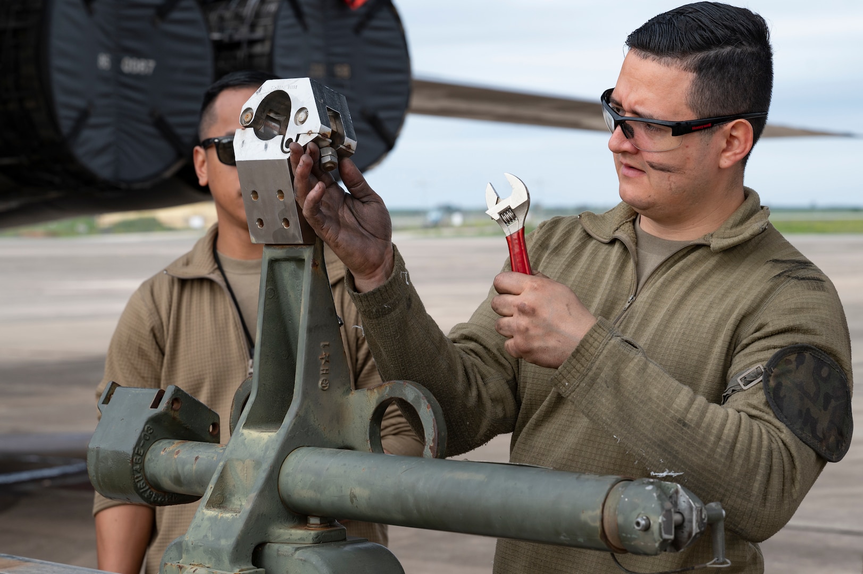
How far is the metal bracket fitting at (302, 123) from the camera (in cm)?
111.6
